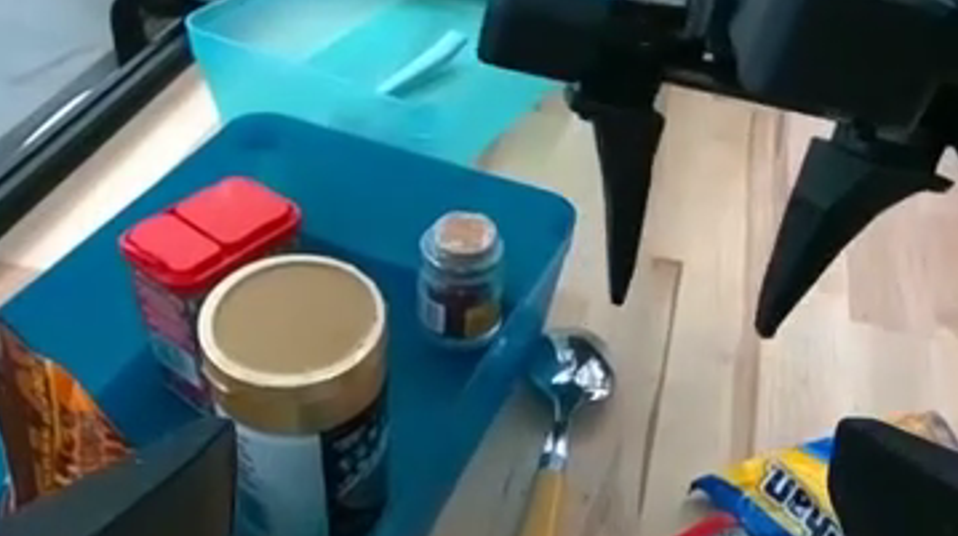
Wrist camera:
Within the frame, could more equal-width items be lined up side by side to the right of the tan-lidded can at pixel (292, 316) than to its left?
yes
Moving sideways, through which edge could the red paprika box at pixel (228, 225) leave the frame only after the longer trip: left or right?
right
If the camera panned right, would the red paprika box at pixel (228, 225)'s distance from the centre of the view grow?
yes
